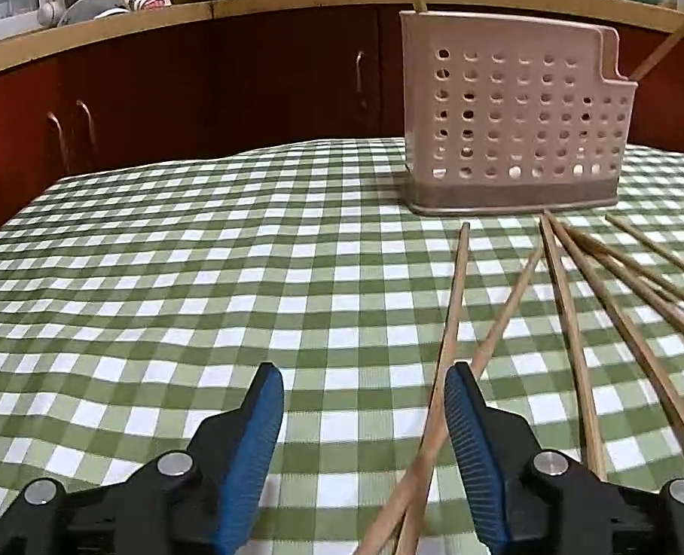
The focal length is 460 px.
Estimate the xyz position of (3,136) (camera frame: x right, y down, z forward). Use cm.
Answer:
(-45.7, -18.2, 48.0)

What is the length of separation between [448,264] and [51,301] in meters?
0.261

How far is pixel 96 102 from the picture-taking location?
620 millimetres

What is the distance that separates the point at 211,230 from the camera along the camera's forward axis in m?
0.337

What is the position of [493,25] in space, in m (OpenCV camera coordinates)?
(0.096, -0.161, 0.256)

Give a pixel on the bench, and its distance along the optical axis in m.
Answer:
[124,302], 0.266 m

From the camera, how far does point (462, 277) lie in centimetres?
26.1

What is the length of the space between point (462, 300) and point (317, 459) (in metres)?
0.124

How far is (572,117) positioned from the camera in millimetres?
293

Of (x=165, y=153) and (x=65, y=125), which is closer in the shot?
(x=65, y=125)

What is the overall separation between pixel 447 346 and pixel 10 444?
0.703 ft

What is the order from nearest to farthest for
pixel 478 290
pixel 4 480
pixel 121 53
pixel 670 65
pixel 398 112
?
1. pixel 4 480
2. pixel 478 290
3. pixel 670 65
4. pixel 121 53
5. pixel 398 112

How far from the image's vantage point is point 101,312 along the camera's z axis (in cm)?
25.7

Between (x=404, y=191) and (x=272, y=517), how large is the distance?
0.936ft

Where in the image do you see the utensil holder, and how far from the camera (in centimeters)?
(505, 114), 29.1 centimeters

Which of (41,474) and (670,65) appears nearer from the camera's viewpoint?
(41,474)

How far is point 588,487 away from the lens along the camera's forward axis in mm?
66

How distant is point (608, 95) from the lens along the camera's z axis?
0.937ft

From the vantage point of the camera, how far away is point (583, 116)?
0.298m
